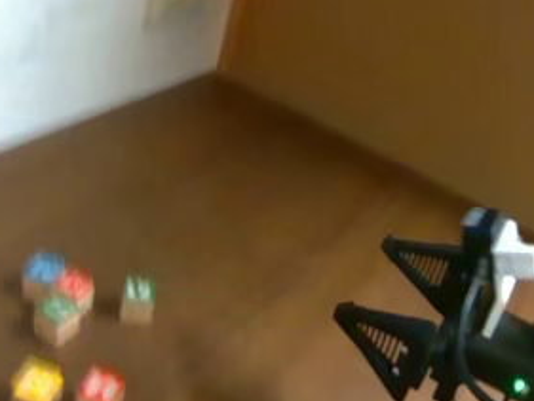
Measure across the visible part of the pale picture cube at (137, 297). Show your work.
True span: about 4.5 cm
Edge pixels: (135, 321), (140, 276)
Apparent span = sqrt((140 - 135)^2 + (321 - 276)^2) = 45 px
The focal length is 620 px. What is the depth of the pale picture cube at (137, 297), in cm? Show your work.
Depth = focal length * true span / apparent span = 620 * 4.5 / 45 = 62.0 cm
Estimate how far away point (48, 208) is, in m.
0.747
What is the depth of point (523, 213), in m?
1.032
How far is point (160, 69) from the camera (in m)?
1.071
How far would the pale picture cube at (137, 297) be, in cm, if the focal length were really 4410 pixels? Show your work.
Depth = focal length * true span / apparent span = 4410 * 4.5 / 45 = 441.0 cm
